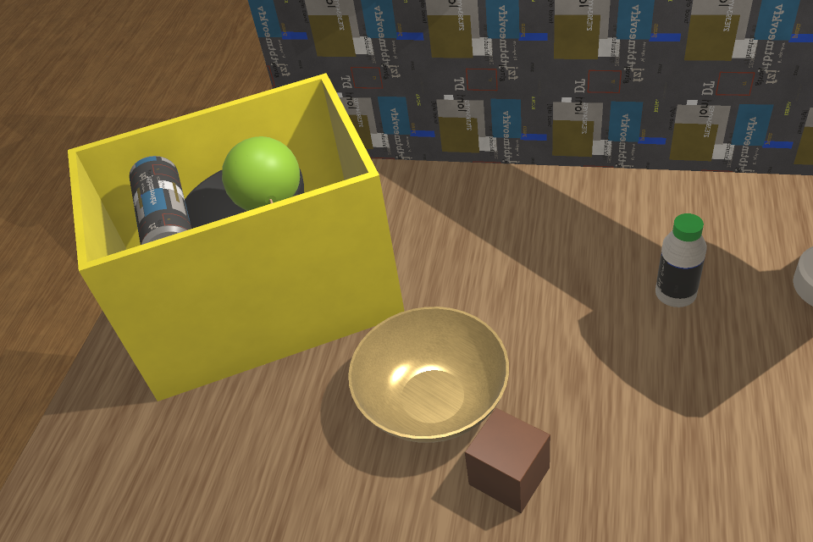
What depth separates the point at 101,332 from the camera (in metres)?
1.017

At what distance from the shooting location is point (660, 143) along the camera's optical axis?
1479 mm

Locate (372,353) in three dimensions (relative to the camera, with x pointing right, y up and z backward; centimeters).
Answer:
(-3.7, -9.0, -90.0)

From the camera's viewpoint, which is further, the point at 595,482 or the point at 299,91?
the point at 299,91

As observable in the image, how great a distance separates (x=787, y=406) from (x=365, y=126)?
0.974m

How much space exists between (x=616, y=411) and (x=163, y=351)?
0.485 m

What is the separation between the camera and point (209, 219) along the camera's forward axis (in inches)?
37.60

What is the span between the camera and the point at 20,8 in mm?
3545

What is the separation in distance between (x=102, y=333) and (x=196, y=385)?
0.539 feet

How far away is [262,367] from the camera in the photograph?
0.951 metres

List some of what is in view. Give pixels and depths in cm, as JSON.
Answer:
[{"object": "bottle", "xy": [682, 262], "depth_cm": 88.5}, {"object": "block", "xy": [508, 459], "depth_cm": 76.3}]

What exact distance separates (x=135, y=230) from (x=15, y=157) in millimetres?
2095

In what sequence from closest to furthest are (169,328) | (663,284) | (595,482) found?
(595,482) → (169,328) → (663,284)

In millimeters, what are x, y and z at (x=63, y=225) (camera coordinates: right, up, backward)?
(-1057, 139, -2534)

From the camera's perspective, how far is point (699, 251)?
881 mm

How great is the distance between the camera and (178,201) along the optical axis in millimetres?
865

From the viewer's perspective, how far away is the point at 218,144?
95.8cm

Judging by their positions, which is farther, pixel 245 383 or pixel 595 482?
pixel 245 383
